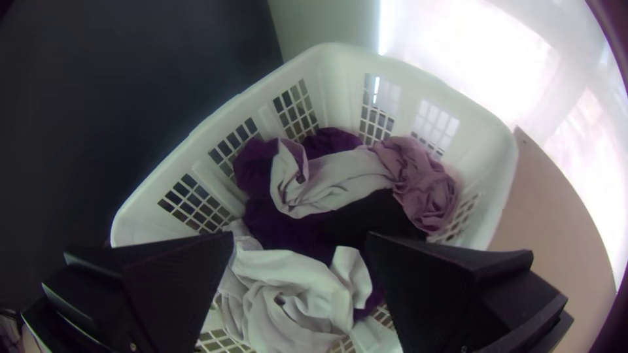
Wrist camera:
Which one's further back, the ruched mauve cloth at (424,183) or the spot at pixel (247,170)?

the spot at pixel (247,170)

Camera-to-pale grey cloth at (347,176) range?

about 375 mm

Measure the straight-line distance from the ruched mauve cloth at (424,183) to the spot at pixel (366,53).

about 253 mm

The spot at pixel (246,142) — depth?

about 396 mm

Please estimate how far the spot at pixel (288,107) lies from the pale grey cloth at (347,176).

about 173 mm

